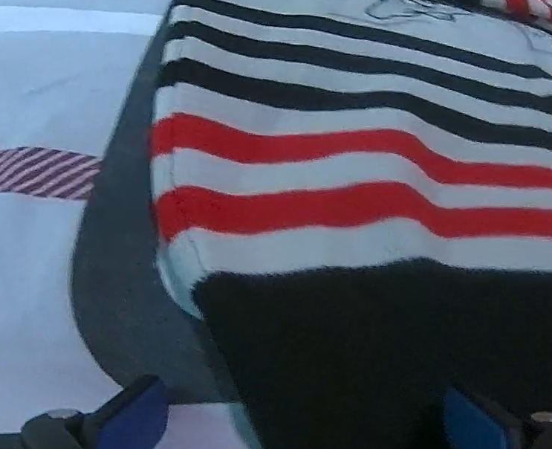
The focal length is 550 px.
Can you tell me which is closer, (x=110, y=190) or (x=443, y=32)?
(x=110, y=190)

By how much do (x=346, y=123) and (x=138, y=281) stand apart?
0.366 feet

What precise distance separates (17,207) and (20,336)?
1.95 inches

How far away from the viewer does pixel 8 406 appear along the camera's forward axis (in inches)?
5.23

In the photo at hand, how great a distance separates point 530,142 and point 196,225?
0.582 feet

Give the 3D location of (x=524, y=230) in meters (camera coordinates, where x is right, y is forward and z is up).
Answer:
(0.100, 0.207, -0.002)

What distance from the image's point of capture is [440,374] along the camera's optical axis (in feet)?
0.53

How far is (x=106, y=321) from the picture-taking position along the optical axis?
0.16 metres

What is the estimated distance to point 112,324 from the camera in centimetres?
15.7

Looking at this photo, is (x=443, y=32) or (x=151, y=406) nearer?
(x=151, y=406)

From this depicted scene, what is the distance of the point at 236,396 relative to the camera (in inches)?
5.95

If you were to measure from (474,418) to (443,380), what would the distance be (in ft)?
0.15

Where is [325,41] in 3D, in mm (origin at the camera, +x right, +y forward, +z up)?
(25, 274, 95)

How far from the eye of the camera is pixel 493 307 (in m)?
0.18

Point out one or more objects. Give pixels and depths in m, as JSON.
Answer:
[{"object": "small knitted sweater", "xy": [433, 110], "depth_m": 0.251}]

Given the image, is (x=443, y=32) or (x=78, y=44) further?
(x=443, y=32)

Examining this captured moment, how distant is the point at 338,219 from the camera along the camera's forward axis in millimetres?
191

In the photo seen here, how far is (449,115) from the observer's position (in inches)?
9.95
